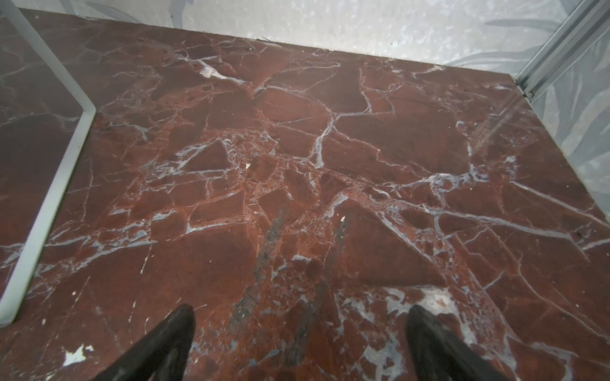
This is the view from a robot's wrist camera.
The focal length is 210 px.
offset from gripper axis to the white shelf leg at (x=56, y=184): 20.9 centimetres to the left, 0.9 centimetres up.
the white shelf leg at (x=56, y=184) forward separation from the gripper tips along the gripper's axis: 11.1 centimetres.
